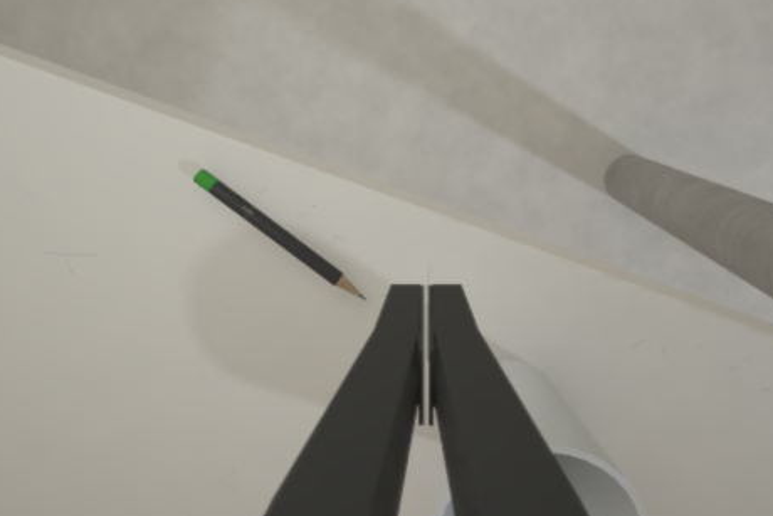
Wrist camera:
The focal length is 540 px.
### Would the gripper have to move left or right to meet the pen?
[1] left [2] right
1

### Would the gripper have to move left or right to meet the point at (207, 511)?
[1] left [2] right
1

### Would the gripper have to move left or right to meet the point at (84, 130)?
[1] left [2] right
1

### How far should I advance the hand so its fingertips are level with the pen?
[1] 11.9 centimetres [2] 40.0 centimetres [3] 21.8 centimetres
1

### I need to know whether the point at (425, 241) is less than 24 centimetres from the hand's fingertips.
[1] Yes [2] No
1

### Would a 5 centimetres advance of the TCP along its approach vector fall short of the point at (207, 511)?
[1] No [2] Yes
2

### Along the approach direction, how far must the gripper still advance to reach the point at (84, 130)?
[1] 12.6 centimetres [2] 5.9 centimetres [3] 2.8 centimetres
1

